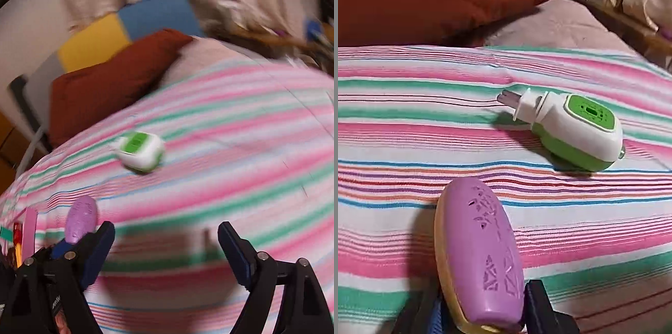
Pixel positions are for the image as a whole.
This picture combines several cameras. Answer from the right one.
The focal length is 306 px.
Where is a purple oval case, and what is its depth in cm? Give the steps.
Location: (483, 251)
Edges: (436, 267), (518, 248)
Apparent size = √((518 - 436)² + (267 - 248)²) = 84 px
Actual size ≈ 3.3 cm
Distance from the camera = focal length × actual size / apparent size = 306 × 3.3 / 84 = 12.0 cm
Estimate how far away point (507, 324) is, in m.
0.103
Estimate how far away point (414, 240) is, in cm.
14.2
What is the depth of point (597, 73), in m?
0.368
